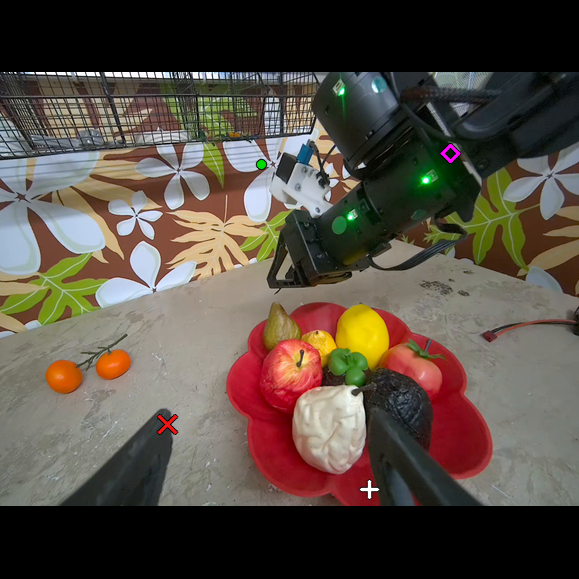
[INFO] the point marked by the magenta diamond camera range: 6.6 inches.
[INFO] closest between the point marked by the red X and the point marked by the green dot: The point marked by the red X.
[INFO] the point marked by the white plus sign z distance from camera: 8.1 inches.
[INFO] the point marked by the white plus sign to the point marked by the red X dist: 7.6 inches.
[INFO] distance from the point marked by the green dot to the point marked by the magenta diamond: 20.1 inches.
